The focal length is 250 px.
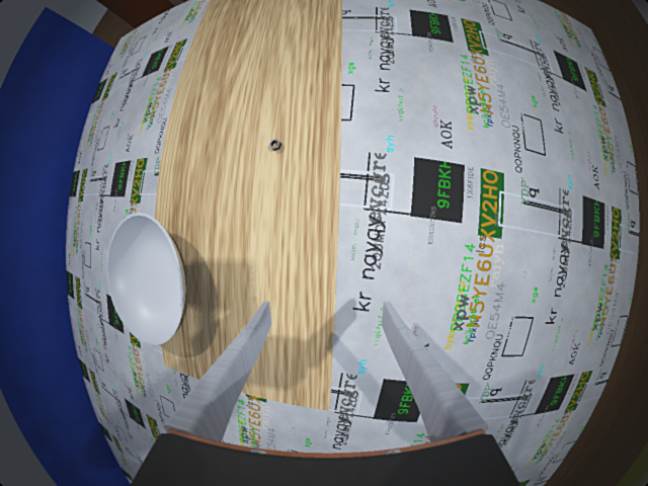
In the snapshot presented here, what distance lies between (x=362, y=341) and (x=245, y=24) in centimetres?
37.5

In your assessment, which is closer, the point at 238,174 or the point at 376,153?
the point at 376,153

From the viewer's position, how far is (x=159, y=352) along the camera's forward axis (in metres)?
0.24

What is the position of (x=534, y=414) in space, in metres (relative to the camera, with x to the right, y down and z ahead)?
(0.231, 0.189, 0.159)

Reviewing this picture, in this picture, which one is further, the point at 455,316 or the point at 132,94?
the point at 132,94

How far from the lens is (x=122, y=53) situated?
272 mm

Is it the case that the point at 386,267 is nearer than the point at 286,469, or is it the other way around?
the point at 286,469

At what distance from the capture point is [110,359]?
10.63 inches

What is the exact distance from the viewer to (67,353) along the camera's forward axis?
31.2 centimetres

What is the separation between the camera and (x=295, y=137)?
8.04 inches

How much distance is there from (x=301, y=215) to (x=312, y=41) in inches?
7.32

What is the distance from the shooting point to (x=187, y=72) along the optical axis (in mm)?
231

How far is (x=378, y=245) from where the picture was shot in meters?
0.19

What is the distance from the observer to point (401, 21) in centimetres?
18.2

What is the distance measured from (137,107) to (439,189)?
15.50 inches

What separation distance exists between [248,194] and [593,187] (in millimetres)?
354

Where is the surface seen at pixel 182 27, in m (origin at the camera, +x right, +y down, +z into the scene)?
(-0.216, -0.329, 0.238)
